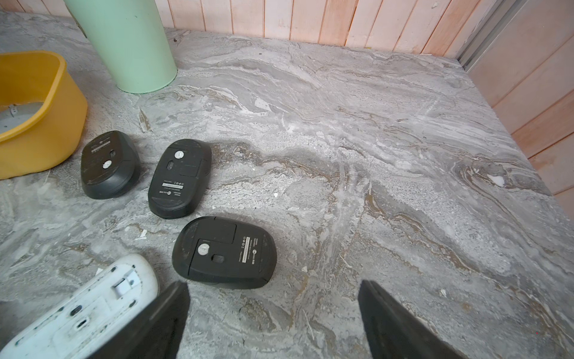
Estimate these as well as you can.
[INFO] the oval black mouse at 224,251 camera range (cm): 18.8
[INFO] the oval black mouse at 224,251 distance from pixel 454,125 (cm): 41.7
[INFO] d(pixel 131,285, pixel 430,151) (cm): 41.2
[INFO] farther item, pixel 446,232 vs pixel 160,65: pixel 160,65
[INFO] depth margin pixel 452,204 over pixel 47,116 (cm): 3.8
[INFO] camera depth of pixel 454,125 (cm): 34.5
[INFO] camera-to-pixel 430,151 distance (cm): 31.1
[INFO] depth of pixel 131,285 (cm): 17.5
